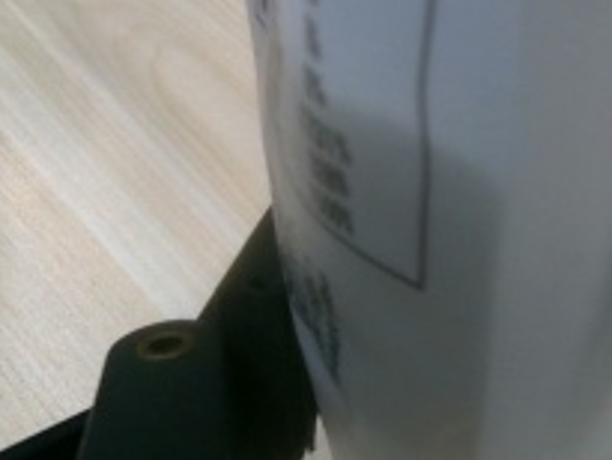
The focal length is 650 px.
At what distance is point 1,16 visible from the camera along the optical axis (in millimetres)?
236

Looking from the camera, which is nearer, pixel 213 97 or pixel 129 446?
pixel 129 446

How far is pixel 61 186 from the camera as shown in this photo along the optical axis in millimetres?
195

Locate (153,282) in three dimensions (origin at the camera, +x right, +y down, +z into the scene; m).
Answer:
(-0.039, 0.013, 0.183)

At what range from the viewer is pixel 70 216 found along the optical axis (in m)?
0.19

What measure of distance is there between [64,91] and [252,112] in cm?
6.0

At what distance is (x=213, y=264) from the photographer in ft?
0.63

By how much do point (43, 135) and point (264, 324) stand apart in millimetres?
155

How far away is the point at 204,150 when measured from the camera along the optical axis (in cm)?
22.0

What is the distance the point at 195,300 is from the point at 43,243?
0.04 metres

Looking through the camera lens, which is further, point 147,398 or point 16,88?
point 16,88

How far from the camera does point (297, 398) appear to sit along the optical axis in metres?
0.07

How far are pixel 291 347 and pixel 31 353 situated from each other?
0.11m

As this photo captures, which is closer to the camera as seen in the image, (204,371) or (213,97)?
(204,371)

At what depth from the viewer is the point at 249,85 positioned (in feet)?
0.82

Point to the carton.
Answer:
[547,123]

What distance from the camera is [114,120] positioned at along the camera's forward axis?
0.22 m

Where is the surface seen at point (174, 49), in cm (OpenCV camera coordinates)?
(-4.8, -6.8, 25.0)
